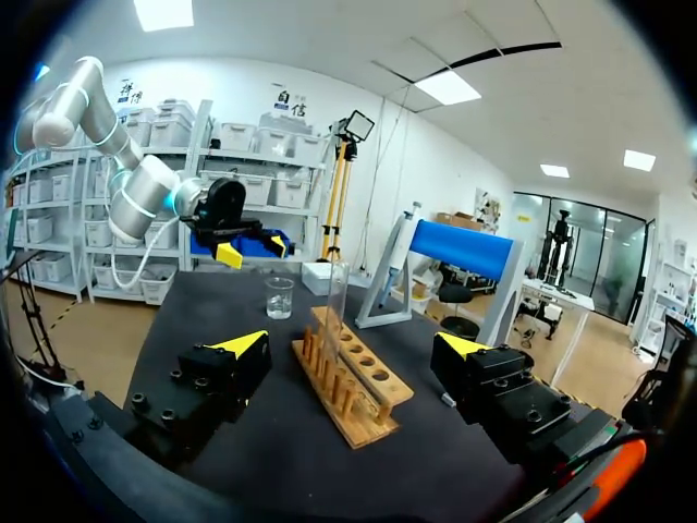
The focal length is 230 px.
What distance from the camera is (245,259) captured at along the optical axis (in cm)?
172.8

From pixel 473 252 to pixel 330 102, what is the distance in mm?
2657

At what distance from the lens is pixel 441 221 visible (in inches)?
130.97

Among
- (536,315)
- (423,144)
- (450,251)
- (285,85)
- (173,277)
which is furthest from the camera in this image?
(423,144)

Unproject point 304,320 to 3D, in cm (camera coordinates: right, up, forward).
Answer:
(-11.5, -15.6, 51.8)

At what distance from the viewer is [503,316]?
33.1 centimetres

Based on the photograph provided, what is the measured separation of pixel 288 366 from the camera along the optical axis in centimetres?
34.7

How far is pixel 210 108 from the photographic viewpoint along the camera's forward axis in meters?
1.301

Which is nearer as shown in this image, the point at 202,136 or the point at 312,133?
the point at 202,136

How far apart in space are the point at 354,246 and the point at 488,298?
7.921 feet

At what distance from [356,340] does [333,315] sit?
0.270 feet

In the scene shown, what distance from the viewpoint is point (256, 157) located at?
5.284 feet

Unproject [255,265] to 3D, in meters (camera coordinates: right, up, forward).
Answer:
(-0.995, -0.110, 2.193)

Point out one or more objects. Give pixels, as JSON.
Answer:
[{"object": "beaker", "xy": [280, 296]}]

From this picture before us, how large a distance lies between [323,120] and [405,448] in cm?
276.6

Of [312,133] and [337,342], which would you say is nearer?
[337,342]

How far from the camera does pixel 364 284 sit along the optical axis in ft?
2.482

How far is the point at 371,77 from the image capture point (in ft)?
6.914
